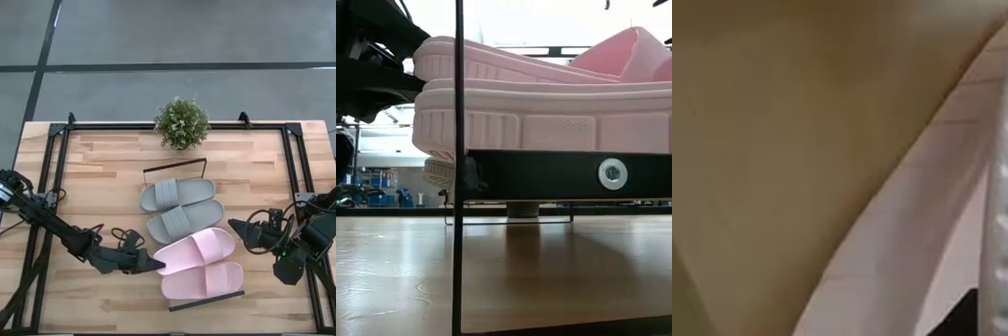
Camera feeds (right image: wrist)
What's the camera depth reading for the point at x=834, y=112?
Options: 17.4 centimeters | 32.4 centimeters
Answer: 17.4 centimeters
Using depth, how far is the shelf board at pixel x=698, y=63 from the point at x=933, y=80?
Options: 5.9 centimeters | 17.3 centimeters | 10.1 centimeters
Answer: 10.1 centimeters
The shelf board at pixel x=698, y=63 or the point at x=899, y=136: which one is nearer the camera?
Options: the point at x=899, y=136 | the shelf board at pixel x=698, y=63
Answer: the shelf board at pixel x=698, y=63
In terms of distance from the camera, by what margin does the point at x=798, y=259 exceed the point at x=716, y=128? [cm]
Answer: 2.5 centimeters
Compared with the point at x=933, y=80, is the point at x=1000, y=220 farther from the camera?
Options: No | Yes
Answer: No
Find the real distance, not the image one, between the point at x=834, y=112 and the point at x=716, y=128.
Options: 4.2 centimeters | 6.6 centimeters
Answer: 4.2 centimeters
From the viewpoint of this shot, is the point at x=856, y=100 under 40 centimeters away?
Options: No | Yes
Answer: Yes
